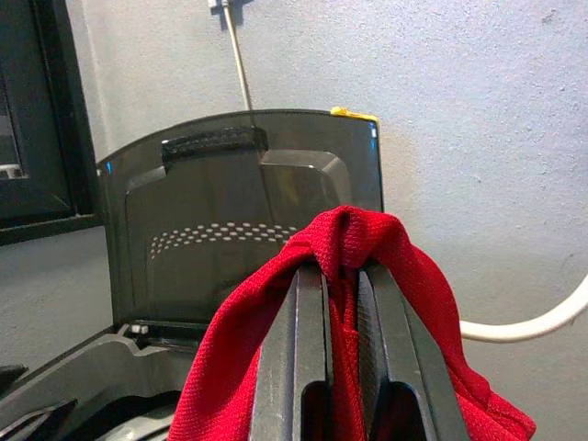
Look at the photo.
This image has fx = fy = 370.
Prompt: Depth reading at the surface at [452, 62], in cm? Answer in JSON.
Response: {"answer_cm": 51.1}

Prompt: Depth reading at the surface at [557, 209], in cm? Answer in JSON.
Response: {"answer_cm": 49.2}

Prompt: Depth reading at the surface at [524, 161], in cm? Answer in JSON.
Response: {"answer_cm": 49.9}

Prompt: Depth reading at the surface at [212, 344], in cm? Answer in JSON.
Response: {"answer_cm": 10.2}

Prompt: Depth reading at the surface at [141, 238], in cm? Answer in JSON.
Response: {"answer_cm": 53.4}

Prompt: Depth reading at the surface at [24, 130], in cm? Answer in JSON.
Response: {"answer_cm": 66.0}

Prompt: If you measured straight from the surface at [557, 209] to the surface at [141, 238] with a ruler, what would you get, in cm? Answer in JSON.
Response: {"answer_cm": 57.1}

